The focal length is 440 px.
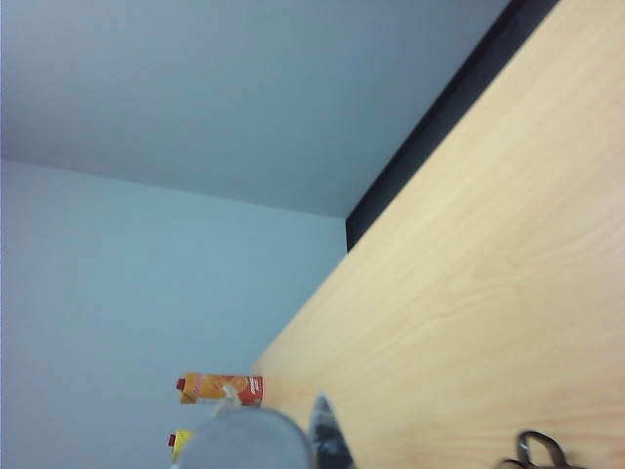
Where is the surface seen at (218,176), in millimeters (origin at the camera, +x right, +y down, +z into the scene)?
(-551, -313, 2450)

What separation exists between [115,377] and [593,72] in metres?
2.144

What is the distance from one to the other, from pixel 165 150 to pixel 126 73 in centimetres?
48.3

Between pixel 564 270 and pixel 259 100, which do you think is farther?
pixel 259 100

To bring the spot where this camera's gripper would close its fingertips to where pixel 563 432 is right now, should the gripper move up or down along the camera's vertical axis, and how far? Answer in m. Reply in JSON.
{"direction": "down", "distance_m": 0.118}

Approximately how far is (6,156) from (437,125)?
2.146 meters

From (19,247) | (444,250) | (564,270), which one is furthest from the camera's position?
(19,247)

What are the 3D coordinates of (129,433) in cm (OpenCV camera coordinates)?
(-81.3, 86.3, 192.5)

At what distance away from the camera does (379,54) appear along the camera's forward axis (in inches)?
71.21

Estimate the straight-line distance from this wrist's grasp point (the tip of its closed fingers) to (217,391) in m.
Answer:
1.339

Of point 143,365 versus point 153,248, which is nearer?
point 143,365

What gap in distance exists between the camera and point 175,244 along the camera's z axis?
2.407 meters

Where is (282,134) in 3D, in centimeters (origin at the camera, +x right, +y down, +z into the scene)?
(-17.4, -48.6, 218.4)

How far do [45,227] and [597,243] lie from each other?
8.044 ft

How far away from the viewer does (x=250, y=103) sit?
200.2 cm

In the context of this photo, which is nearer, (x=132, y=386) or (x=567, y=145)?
(x=567, y=145)

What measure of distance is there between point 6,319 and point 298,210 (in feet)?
5.218

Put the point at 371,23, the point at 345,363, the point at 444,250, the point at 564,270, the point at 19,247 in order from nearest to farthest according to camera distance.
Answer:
the point at 564,270 < the point at 444,250 < the point at 345,363 < the point at 371,23 < the point at 19,247

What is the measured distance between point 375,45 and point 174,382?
172.7 cm

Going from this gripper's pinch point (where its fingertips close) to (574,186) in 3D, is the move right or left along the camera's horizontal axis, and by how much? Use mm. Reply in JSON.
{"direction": "right", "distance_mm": 223}

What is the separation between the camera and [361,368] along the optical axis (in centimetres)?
71.4

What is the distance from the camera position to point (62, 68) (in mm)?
1806

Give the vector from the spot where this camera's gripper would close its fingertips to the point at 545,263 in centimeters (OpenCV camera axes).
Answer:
(20.7, -1.1, 29.4)

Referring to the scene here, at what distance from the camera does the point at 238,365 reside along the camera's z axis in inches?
87.29

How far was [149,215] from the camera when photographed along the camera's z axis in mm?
2438

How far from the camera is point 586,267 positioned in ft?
1.149

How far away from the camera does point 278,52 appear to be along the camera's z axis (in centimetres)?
176.9
